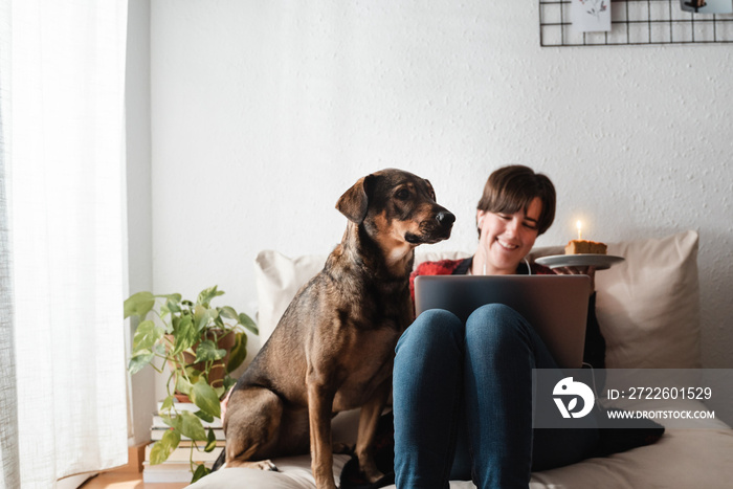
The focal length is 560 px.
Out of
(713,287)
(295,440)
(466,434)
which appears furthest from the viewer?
(713,287)

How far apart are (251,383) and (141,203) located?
1013mm

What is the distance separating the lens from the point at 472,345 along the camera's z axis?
1.08 meters

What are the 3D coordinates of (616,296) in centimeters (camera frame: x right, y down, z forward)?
(74, 16, 168)

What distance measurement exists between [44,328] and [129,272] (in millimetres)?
652

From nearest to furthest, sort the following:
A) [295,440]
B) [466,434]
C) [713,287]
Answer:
[466,434]
[295,440]
[713,287]

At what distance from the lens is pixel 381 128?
7.13 feet

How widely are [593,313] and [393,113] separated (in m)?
1.05

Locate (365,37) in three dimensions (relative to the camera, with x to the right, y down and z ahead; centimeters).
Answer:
(0, -80, 218)

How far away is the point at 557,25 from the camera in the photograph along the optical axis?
211cm

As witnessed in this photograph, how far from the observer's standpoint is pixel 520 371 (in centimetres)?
104

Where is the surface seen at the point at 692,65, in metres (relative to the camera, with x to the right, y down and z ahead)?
(1.20, -0.66, 2.08)

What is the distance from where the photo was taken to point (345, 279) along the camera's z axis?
54.1 inches

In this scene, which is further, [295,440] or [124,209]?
[124,209]

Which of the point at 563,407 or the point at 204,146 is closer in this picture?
the point at 563,407

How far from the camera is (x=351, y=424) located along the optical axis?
159 centimetres

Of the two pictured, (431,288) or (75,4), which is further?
(75,4)

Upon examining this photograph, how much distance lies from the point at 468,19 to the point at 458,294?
1.37 m

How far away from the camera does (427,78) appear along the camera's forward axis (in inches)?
85.0

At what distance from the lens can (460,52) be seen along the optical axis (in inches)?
84.8

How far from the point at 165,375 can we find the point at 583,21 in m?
2.05

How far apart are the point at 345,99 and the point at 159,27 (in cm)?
80

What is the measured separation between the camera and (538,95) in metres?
2.12
